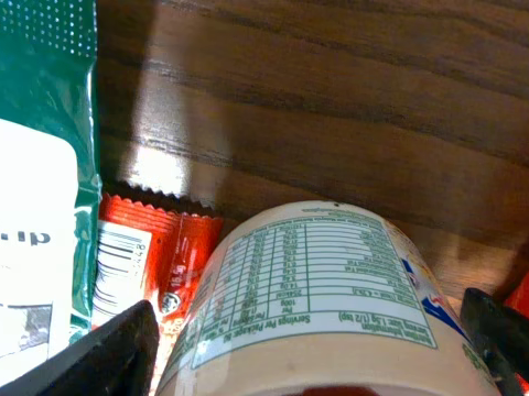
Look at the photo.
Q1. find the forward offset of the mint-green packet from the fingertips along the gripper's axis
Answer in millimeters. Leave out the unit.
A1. 5

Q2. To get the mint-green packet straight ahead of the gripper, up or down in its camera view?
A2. up

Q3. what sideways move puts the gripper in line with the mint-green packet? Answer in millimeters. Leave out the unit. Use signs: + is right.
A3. -56

